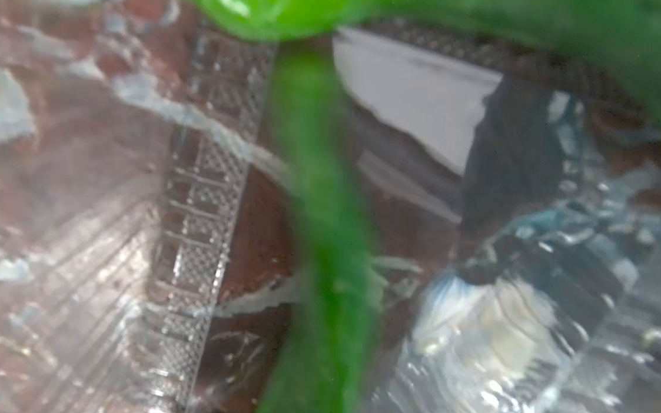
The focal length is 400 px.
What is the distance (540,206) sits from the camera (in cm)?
8.1

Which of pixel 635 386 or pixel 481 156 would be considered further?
pixel 635 386

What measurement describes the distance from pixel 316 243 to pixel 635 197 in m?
0.056

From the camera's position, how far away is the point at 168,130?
6.7cm

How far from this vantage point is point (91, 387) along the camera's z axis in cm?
8.3

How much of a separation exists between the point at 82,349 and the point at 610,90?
110mm

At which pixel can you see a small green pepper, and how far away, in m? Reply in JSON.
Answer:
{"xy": [323, 270], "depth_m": 0.079}

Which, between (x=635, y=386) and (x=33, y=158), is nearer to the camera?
(x=33, y=158)

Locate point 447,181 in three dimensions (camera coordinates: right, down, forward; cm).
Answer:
(2.0, -0.4, 7.7)

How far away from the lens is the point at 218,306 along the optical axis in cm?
8.0

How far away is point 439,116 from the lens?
0.073 metres

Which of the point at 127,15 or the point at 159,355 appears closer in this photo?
the point at 127,15

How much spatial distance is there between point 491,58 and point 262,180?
4.1 cm

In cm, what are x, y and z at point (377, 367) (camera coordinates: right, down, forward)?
(0.9, 3.3, 9.0)

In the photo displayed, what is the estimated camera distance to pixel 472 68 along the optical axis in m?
0.071

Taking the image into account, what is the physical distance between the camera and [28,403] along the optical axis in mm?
82

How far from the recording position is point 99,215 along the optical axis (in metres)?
0.070
